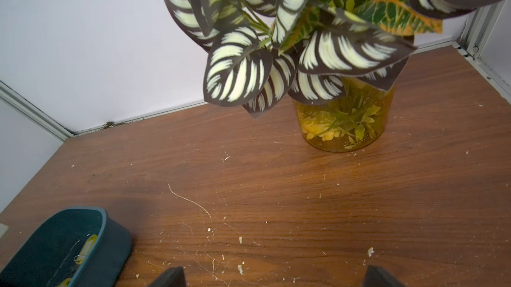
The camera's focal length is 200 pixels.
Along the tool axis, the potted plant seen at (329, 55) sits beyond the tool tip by 6.8 centimeters.
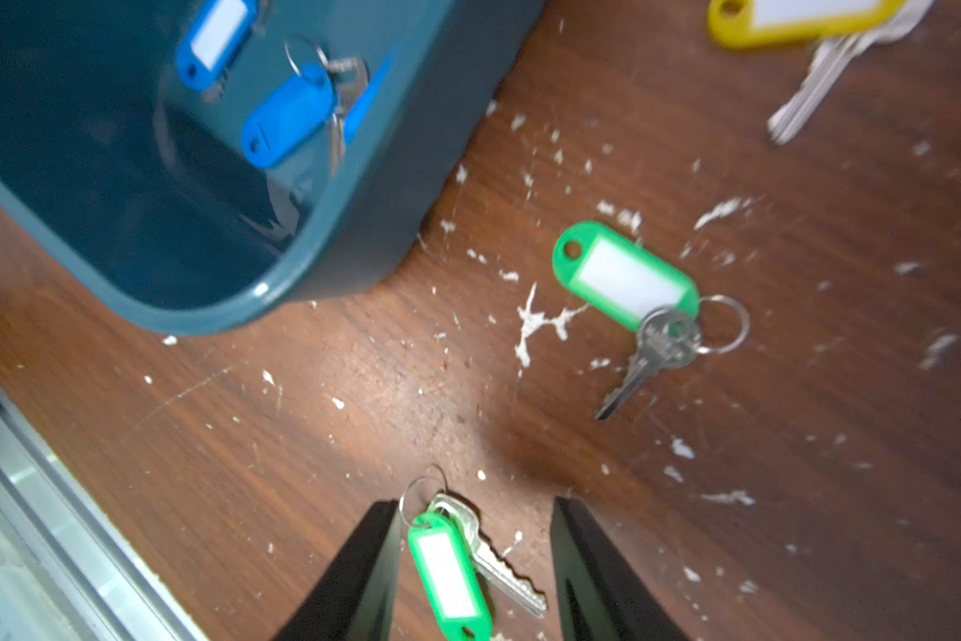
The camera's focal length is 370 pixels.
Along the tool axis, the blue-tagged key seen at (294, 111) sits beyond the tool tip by 10.7 centimeters.
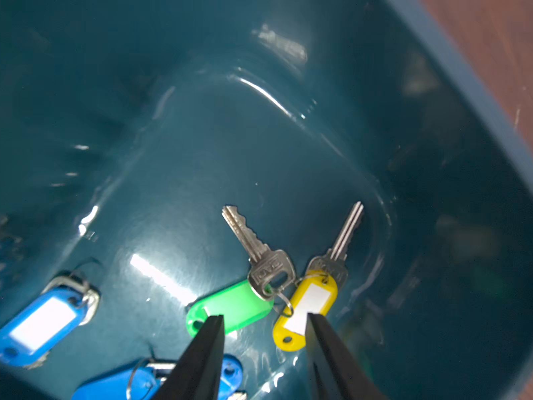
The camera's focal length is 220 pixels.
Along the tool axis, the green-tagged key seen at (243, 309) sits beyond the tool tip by 2.5 centimeters.
